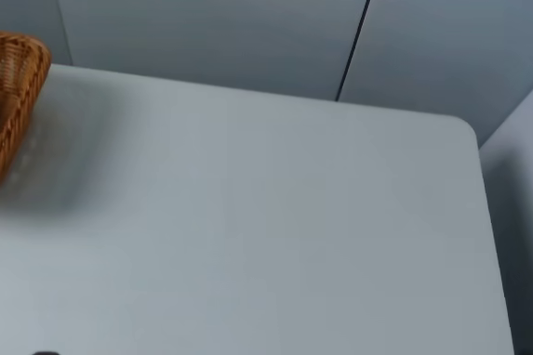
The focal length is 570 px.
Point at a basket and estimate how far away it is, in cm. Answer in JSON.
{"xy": [8, 62], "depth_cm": 60.5}
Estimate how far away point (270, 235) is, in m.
0.582
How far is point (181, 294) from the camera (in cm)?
53.6
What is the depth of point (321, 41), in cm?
71.6
